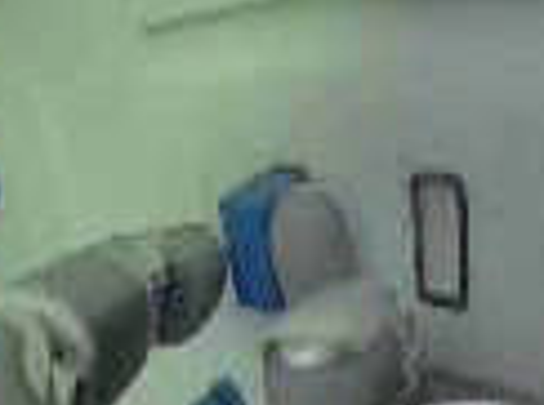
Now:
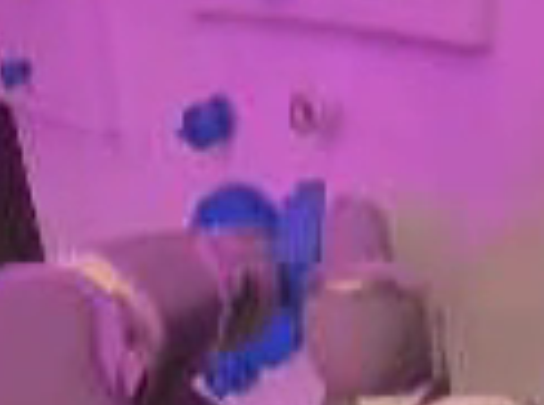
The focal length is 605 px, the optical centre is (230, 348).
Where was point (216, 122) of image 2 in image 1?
out of view
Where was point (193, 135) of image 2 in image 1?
out of view
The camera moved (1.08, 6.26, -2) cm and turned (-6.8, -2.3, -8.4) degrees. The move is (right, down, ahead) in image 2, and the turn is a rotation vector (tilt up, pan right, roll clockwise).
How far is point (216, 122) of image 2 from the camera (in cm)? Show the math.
Same point in image 1: out of view, so can't triangulate
Depth ≈ 21.4 cm
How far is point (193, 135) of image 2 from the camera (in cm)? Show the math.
Same point in image 1: out of view, so can't triangulate
Depth ≈ 21.4 cm
